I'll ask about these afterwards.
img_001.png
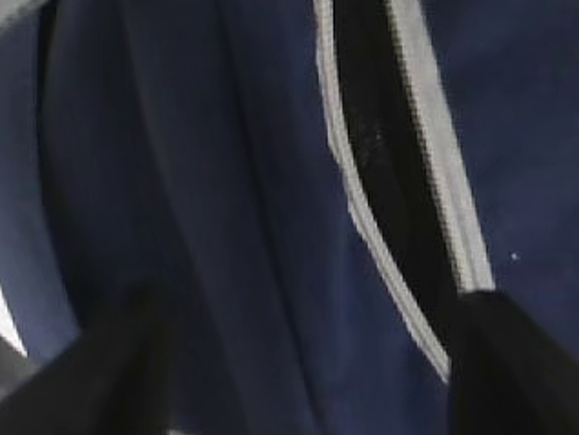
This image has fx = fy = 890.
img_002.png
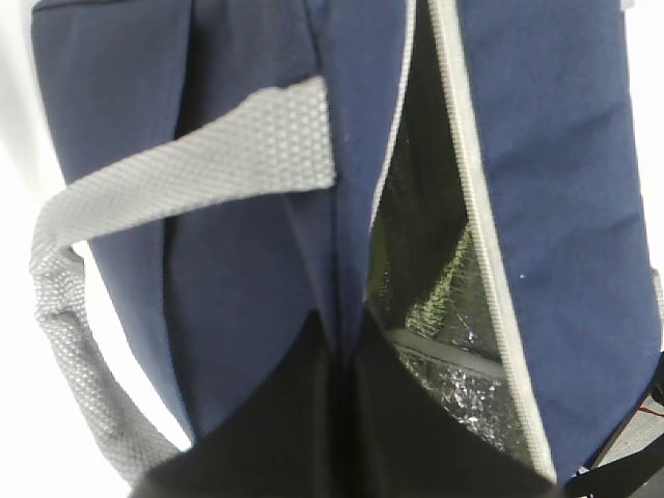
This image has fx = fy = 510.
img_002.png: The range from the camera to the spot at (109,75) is 18 centimeters.
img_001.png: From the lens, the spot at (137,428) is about 10 centimeters away.
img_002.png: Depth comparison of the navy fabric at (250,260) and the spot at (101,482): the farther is the spot at (101,482).
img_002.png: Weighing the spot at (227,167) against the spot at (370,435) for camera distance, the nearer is the spot at (370,435).
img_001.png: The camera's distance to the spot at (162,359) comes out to 11 centimeters.
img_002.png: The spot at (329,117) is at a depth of 11 centimeters.
